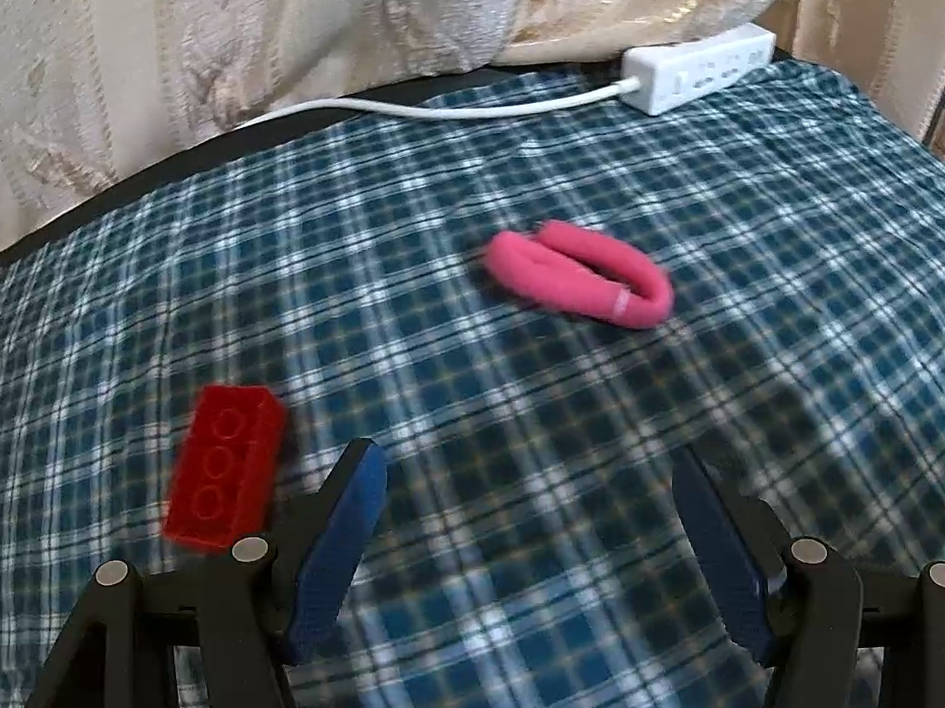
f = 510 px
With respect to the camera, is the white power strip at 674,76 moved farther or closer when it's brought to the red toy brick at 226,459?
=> closer
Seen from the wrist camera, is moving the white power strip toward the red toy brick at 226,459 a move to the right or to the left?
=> left
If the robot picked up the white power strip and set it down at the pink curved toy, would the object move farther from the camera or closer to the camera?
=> closer
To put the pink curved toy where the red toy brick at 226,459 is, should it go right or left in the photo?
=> left
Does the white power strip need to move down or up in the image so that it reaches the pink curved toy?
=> down
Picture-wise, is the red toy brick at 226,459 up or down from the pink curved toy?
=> down
